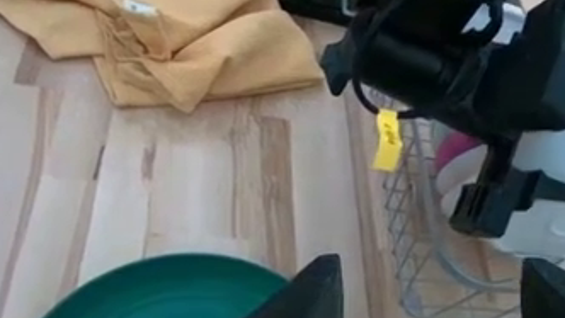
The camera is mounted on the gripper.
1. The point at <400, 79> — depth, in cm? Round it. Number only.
35
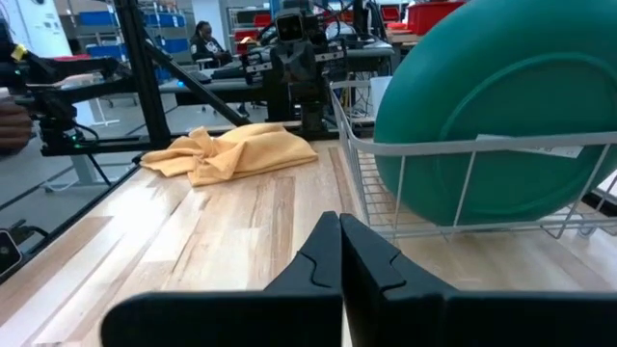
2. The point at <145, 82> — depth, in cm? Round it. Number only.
69
